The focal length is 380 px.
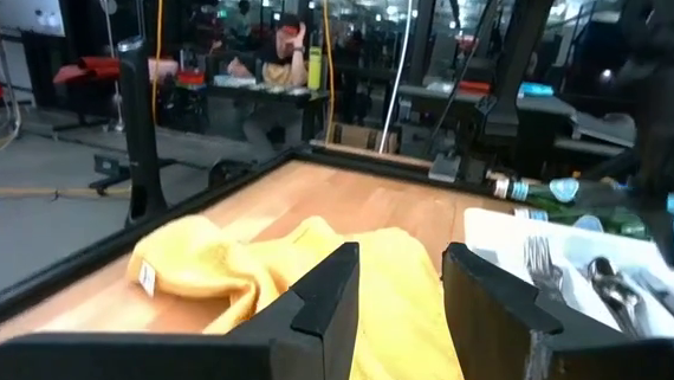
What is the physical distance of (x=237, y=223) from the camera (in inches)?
20.45

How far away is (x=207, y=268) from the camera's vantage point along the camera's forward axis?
35.5 centimetres

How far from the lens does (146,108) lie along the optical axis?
2102mm

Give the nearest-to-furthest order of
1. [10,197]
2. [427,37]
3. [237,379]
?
[237,379] → [427,37] → [10,197]

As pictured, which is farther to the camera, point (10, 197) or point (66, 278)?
point (10, 197)

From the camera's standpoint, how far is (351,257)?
0.09 m

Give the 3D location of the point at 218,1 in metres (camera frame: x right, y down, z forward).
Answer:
(-0.974, -1.547, 3.209)

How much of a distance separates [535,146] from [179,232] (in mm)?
946

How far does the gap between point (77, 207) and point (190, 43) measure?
4.345ft

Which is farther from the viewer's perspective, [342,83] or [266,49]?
[342,83]

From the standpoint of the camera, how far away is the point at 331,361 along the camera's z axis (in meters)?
0.07

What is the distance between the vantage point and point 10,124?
3896 millimetres

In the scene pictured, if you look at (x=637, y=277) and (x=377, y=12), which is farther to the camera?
(x=377, y=12)

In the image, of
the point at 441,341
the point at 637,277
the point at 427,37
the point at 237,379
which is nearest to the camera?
the point at 237,379

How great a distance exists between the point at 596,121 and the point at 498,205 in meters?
0.72

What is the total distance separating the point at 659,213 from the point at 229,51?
268.3 cm

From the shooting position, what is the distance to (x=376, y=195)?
0.66 metres

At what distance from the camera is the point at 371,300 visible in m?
0.36

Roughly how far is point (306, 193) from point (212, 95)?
186.5 cm

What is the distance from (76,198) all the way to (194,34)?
1566 mm

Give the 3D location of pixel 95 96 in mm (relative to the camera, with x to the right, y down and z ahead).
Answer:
(-2476, -958, 4043)

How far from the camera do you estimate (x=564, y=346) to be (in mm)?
52

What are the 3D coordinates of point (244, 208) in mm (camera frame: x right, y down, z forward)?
(-134, 28, 563)
